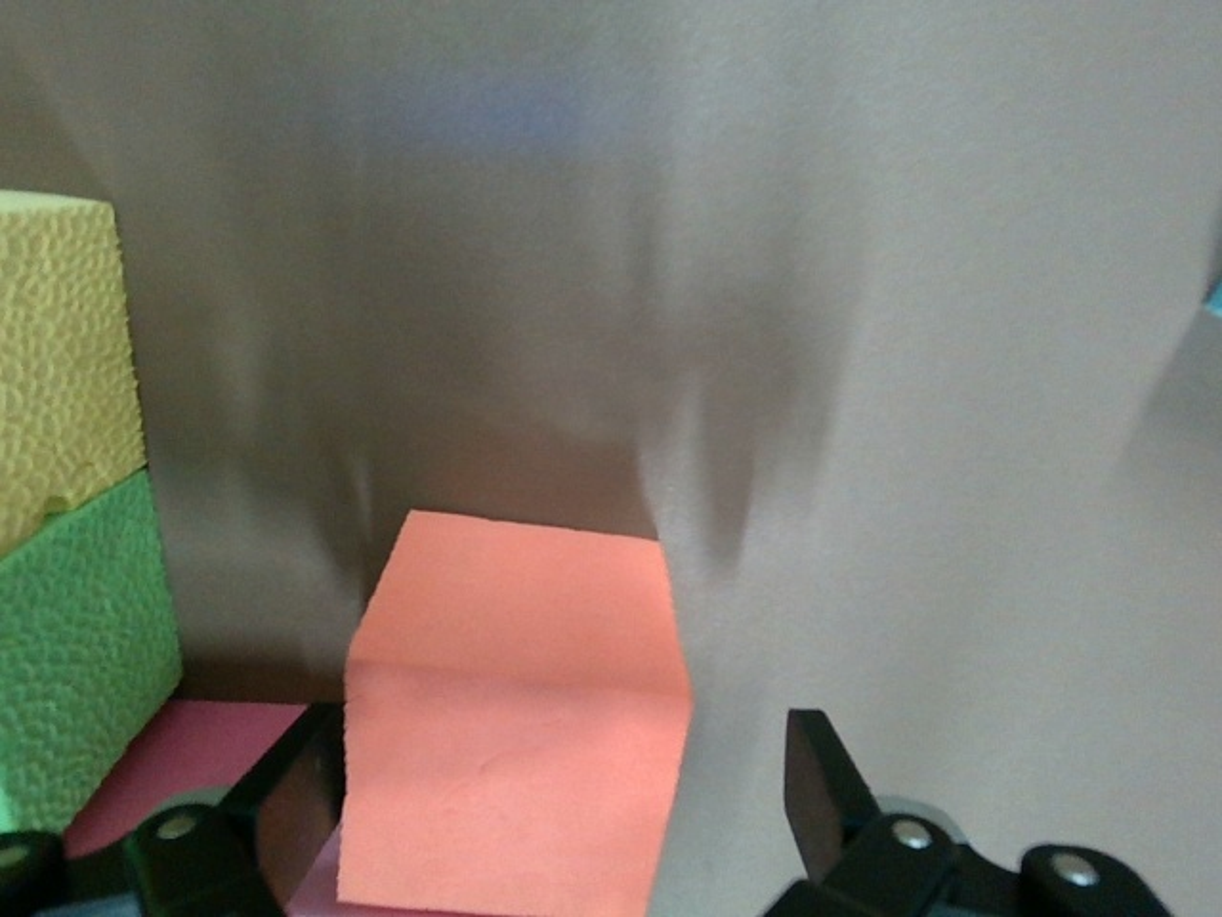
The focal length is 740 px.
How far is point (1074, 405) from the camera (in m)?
0.175
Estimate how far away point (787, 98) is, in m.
0.148
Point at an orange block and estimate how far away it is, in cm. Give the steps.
Location: (518, 717)
Edge pixels: (346, 706), (687, 728)
Apparent size = sqrt((687 - 346)^2 + (728 - 706)^2) = 342 px
Real size ≈ 5.8 cm
Depth = focal length * real size / apparent size = 740 * 5.8 / 342 = 12.5 cm
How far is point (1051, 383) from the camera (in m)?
0.173
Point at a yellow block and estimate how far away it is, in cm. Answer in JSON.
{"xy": [58, 365], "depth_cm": 13.9}
